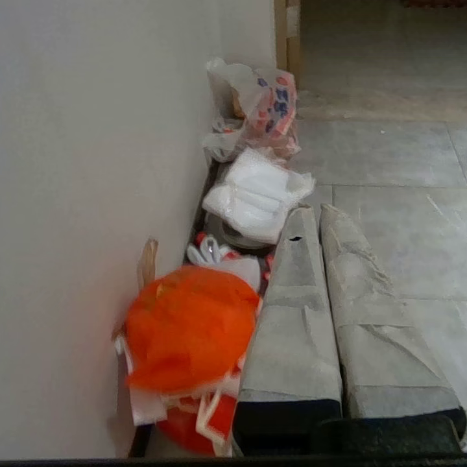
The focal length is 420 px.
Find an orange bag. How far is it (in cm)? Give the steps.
Pixel: (191, 315)
Edge pixels: (176, 393), (201, 267)
Span in pixels = √((201 - 176)² + (393 - 267)²) = 128 px
Physical span ≈ 20.2 cm
Distance from the camera = focal length · physical span / span in pixels = 420 · 20.2 / 128 = 66.3 cm
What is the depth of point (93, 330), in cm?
60.5
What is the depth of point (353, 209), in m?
1.204
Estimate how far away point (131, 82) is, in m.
0.706
